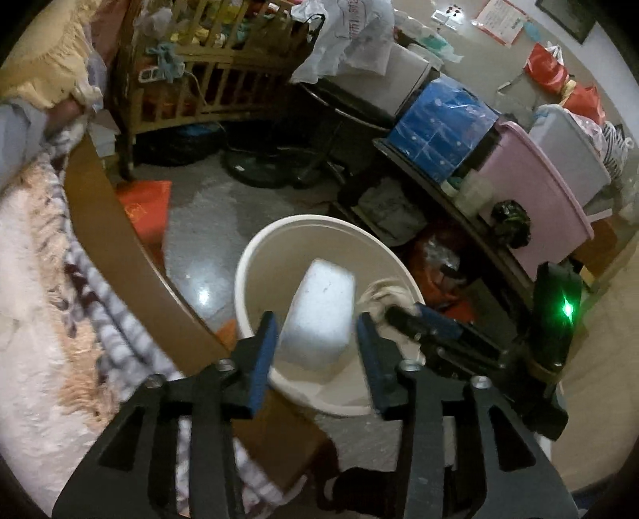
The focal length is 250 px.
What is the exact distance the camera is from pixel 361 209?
3.341ft

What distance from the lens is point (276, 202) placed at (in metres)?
1.049

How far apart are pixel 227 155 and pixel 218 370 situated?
1173mm

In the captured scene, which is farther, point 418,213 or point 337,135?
point 337,135

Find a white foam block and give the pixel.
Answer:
(320,315)

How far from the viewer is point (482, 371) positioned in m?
0.126

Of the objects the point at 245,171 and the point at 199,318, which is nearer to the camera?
the point at 199,318

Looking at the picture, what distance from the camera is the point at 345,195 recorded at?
1.034m

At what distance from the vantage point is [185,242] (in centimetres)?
74.3

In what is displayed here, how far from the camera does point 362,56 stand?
2.325ft

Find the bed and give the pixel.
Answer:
[36, 319]

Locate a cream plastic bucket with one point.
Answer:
(256, 288)

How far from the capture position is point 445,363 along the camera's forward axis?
0.433ft

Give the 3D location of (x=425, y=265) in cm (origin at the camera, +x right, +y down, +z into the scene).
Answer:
(43.1, 1.9, 90.6)

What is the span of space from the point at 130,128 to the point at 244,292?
872 millimetres

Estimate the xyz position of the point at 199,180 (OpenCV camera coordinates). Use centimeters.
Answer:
(-49.3, -34.2, 92.7)

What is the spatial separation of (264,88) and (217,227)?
718 mm

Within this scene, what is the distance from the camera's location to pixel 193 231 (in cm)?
78.1

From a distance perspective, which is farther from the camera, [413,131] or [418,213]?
[418,213]

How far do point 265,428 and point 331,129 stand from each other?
1.362 metres
